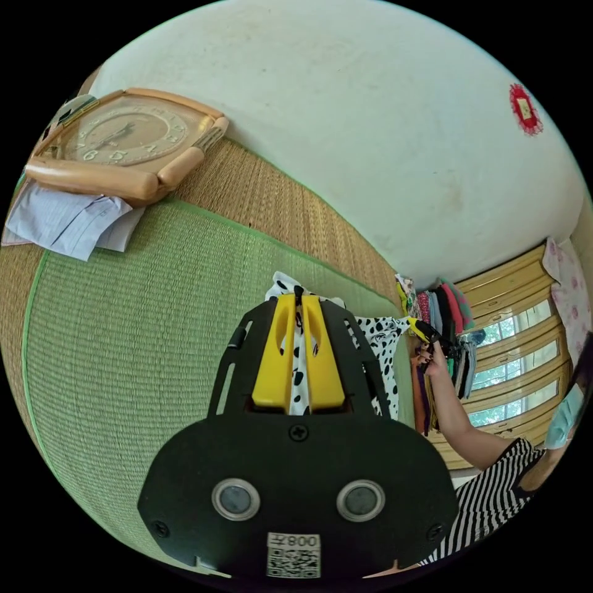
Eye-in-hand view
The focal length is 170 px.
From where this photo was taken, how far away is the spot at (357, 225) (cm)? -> 74.0 cm
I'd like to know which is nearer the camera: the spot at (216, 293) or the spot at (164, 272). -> the spot at (164, 272)
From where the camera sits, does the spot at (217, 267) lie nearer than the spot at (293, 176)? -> yes
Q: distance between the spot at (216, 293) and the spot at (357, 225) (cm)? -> 72.0 cm
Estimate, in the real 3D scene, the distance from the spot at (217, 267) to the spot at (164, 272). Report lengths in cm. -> 8.5 cm
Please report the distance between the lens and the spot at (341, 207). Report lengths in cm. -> 64.2 cm
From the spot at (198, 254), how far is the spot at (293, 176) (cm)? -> 46.1 cm
